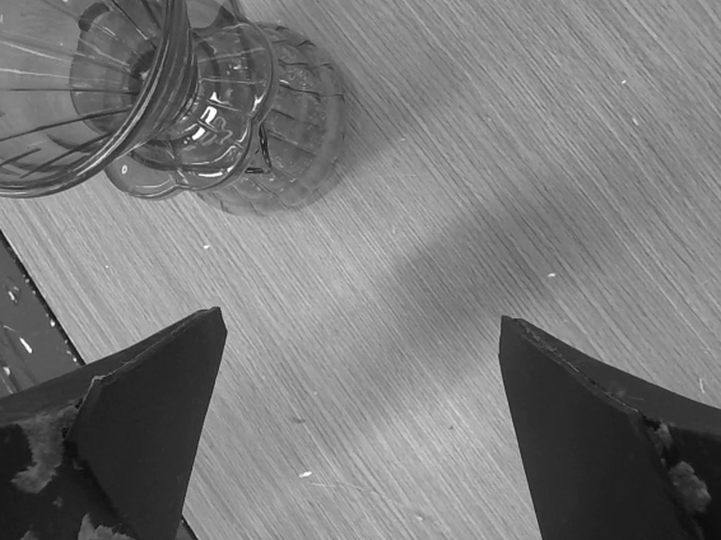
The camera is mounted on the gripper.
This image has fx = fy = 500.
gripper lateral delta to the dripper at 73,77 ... 0.11 meters left.
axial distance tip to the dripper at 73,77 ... 0.10 meters.
